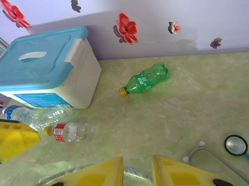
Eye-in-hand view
My fingers vs the box near (x=46, y=79): how far apart, left to right in centimetres?
Left 22.5cm.

Give the along-axis distance from the fingertip plane to the box near (x=46, y=79). Answer in centimetres.
Approx. 32.4cm.

